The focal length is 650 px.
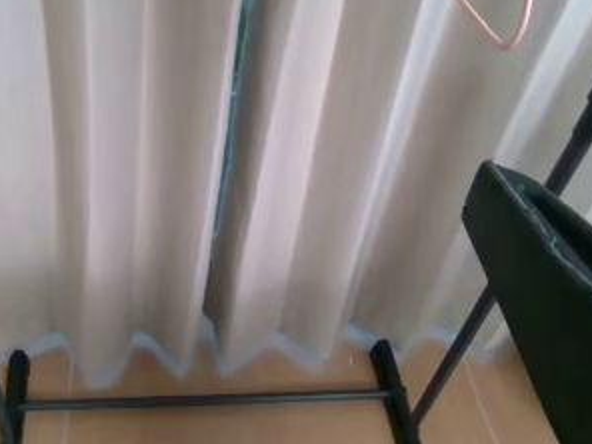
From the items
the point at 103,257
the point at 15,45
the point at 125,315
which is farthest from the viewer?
the point at 125,315

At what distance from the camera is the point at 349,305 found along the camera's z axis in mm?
1283

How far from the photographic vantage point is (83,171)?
0.894 metres

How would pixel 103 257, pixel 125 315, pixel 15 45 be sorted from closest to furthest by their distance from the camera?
pixel 15 45
pixel 103 257
pixel 125 315

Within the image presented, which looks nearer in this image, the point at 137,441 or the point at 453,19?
the point at 453,19

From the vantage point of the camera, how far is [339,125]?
0.971 m

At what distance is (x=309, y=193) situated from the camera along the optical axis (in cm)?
108.0

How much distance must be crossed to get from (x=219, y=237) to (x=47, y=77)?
1.280 ft

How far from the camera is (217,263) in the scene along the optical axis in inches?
44.68

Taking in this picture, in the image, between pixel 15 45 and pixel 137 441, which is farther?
pixel 137 441

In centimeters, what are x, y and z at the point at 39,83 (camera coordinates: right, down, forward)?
(-34.2, -18.7, 83.2)

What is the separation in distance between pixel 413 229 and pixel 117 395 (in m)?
0.633

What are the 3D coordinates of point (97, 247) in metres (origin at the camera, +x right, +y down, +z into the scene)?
(-0.317, 0.039, 1.013)

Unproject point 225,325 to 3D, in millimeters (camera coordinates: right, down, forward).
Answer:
(-135, 190, 1217)

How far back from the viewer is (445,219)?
1.137m

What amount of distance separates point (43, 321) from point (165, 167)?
0.460m

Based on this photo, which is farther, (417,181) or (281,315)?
(281,315)

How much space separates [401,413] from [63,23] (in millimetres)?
939

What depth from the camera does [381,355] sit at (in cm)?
139.5

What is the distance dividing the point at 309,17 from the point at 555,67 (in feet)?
1.217

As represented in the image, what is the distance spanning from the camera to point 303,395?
51.66 inches

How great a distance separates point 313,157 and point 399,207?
20.6 centimetres

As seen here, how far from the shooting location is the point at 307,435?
1.260 metres
